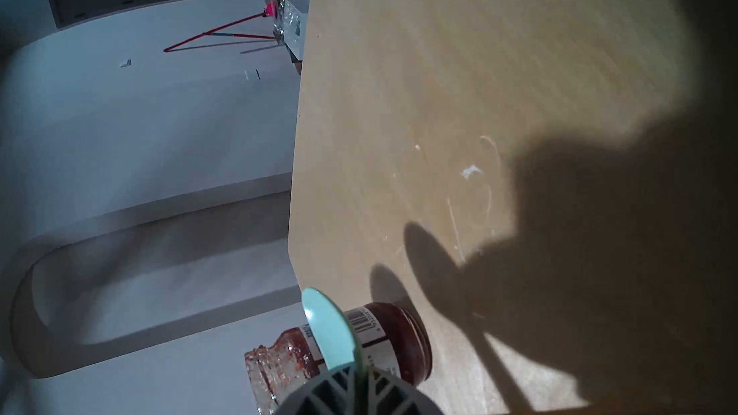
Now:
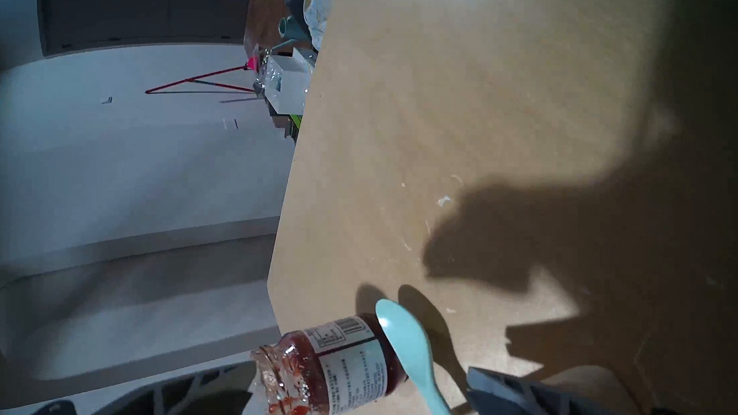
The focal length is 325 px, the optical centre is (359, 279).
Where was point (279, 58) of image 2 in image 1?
[296, 1]
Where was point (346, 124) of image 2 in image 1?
[348, 69]
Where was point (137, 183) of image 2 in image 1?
[163, 145]
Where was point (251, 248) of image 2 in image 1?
[280, 204]
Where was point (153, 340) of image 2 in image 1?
[191, 299]
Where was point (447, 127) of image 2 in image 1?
[474, 66]
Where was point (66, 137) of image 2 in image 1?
[88, 105]
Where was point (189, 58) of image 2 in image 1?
[205, 12]
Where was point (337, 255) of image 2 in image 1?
[349, 227]
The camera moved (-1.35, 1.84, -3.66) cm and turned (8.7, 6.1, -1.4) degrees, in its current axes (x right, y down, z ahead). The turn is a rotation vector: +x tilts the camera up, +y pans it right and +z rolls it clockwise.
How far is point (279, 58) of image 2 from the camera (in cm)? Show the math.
Match in image 1: (296, 1)
Lens distortion: too large to triangulate
Depth ≈ 159.2 cm
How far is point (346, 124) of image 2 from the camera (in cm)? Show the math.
Match in image 1: (348, 69)
Lens distortion: too large to triangulate
Depth ≈ 22.0 cm
